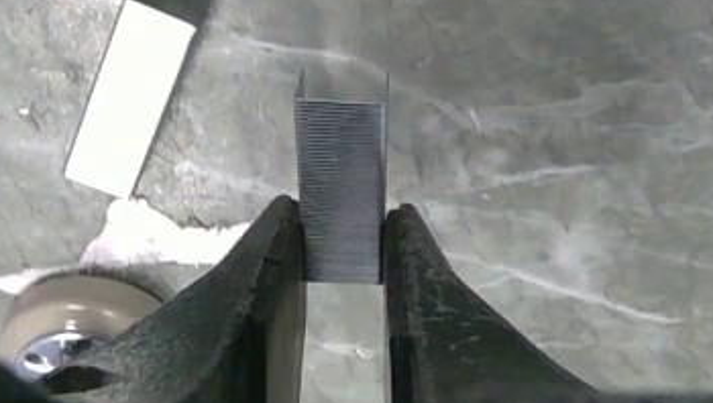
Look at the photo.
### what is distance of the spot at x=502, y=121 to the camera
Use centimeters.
15.5 cm

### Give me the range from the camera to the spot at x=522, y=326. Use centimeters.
18.1 cm

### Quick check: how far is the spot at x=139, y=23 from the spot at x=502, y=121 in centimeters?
6.4 cm

